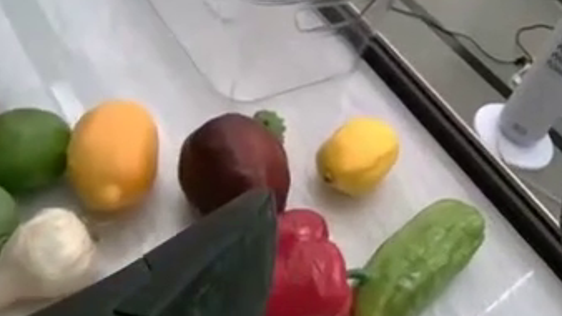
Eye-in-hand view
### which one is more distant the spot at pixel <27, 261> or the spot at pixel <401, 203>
The spot at pixel <401, 203>.

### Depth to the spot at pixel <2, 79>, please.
About 0.432 m.

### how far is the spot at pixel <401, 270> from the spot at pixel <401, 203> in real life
About 0.098 m.

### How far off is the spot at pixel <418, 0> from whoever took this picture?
About 2.410 m.

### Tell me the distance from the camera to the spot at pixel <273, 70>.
About 0.487 m.

